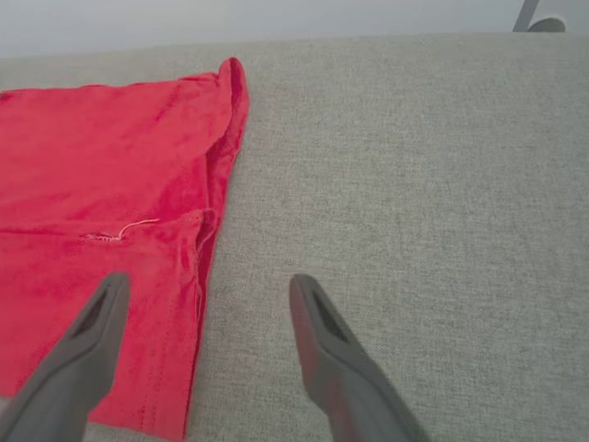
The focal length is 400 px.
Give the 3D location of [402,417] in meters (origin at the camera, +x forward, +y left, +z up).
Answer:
(0.075, -0.018, -0.033)

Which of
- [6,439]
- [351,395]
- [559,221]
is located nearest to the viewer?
[6,439]

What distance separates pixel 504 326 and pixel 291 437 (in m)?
0.103

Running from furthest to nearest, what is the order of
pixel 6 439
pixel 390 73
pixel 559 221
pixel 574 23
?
pixel 574 23 → pixel 390 73 → pixel 559 221 → pixel 6 439

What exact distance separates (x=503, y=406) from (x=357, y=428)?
0.131m

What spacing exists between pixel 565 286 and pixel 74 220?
0.813ft

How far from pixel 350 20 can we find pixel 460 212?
1.178 ft

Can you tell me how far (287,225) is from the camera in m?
0.221

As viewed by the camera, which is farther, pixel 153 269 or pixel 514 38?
pixel 514 38

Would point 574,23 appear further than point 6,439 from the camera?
Yes

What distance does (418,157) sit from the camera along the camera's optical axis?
0.253 meters

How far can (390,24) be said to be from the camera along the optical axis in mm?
506

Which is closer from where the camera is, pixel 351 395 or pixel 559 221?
pixel 351 395

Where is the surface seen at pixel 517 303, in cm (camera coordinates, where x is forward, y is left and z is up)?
(20.2, -9.5, -3.6)

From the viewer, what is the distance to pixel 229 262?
8.13 inches

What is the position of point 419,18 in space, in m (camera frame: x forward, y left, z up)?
(0.501, -0.140, 0.234)

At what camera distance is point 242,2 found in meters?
0.483

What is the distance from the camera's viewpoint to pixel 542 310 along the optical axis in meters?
0.201

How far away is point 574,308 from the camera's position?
20.2cm

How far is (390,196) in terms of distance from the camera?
23.5 centimetres

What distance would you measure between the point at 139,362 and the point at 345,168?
0.505 ft

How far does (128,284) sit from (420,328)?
0.140m

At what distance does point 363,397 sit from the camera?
0.077m
